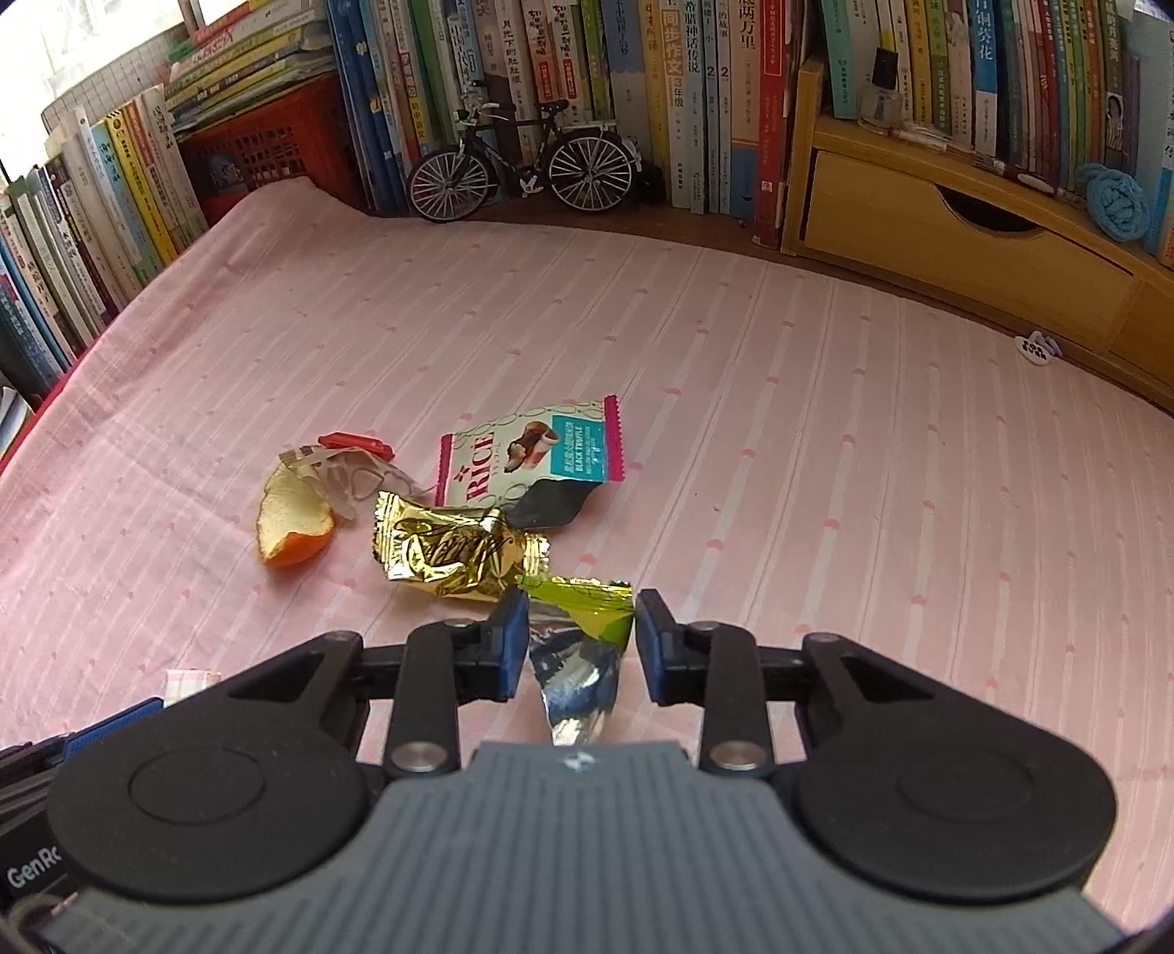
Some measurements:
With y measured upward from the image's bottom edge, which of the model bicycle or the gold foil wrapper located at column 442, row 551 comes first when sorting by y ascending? the gold foil wrapper
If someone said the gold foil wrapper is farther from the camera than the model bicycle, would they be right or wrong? wrong
